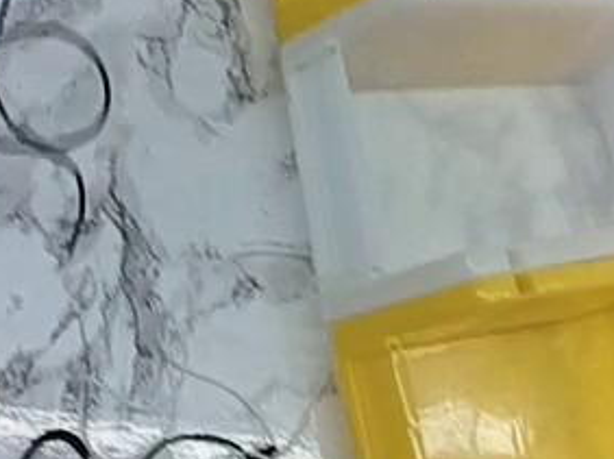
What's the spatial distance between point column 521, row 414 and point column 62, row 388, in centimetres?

19.1 cm

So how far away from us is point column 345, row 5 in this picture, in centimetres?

29.5 cm

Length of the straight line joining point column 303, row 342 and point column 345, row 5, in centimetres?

13.9 cm

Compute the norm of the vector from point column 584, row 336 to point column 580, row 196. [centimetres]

7.1 cm

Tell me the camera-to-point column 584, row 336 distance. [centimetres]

32.8 cm

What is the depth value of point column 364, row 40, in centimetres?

30.1 cm

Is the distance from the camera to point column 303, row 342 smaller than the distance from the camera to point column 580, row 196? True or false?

True

